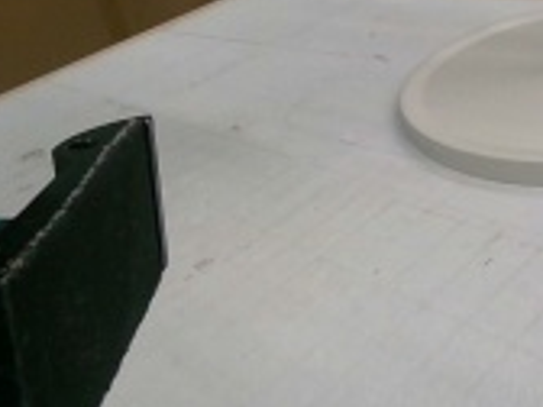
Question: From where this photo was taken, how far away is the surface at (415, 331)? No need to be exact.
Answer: Roughly 0.25 metres

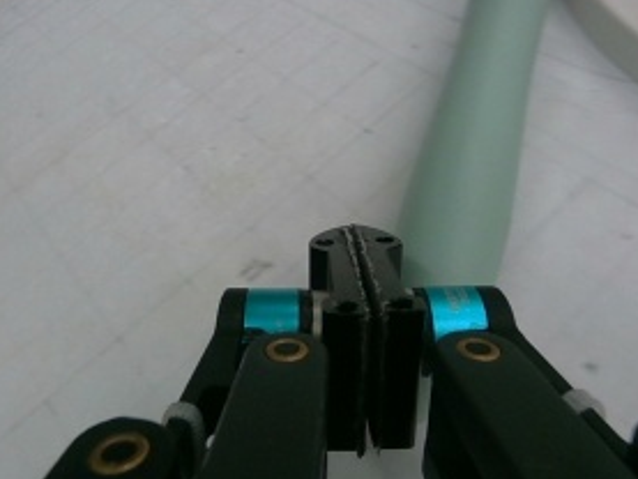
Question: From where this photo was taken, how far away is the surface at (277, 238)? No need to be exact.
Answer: Roughly 0.14 metres

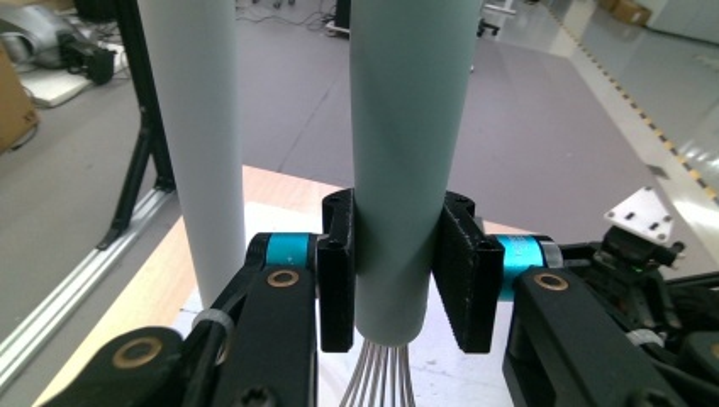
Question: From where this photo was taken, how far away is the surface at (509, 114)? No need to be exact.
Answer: Roughly 2.47 metres

